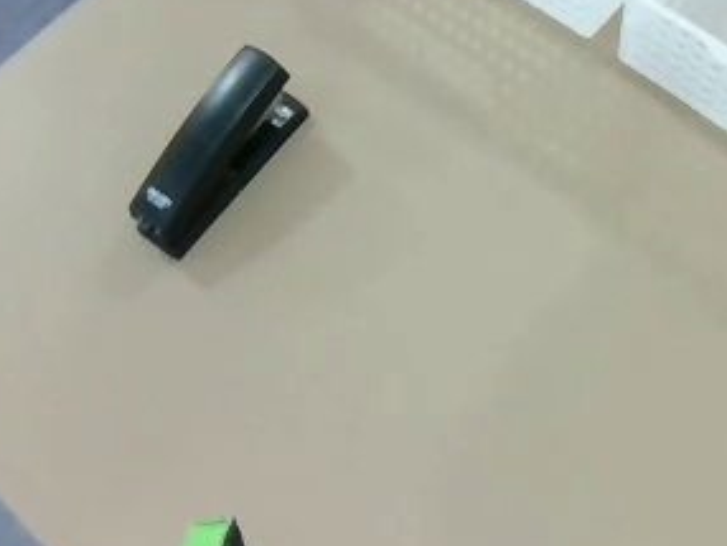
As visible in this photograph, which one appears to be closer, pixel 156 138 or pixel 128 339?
pixel 128 339

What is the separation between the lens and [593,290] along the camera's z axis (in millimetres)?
493

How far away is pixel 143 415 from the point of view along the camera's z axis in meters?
0.479

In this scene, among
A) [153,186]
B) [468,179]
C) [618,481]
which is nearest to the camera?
[618,481]

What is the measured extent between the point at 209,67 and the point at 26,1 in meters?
1.441

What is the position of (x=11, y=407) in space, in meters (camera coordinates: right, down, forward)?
(-0.195, 0.074, 0.484)

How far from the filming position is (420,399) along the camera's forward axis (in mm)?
474

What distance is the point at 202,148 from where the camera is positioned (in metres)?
0.484

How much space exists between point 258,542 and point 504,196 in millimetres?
233

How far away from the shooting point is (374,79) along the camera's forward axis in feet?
1.824

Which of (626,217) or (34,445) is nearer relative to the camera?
(34,445)

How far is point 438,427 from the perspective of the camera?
468 mm

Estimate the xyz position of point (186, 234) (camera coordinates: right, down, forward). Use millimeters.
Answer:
(-98, -21, 506)

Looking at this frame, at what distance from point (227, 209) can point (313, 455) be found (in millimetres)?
152

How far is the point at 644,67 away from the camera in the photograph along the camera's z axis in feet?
1.771

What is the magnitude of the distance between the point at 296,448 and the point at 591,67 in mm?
293

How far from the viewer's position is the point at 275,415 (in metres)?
0.475

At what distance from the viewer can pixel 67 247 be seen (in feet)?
1.708

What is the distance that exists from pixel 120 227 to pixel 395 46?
20.1 centimetres

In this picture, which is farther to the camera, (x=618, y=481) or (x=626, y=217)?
(x=626, y=217)

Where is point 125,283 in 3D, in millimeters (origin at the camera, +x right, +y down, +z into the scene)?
(-134, 6, 510)

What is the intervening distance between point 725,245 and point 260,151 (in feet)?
0.894

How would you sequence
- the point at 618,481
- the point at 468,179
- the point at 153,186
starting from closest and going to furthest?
the point at 618,481 < the point at 153,186 < the point at 468,179
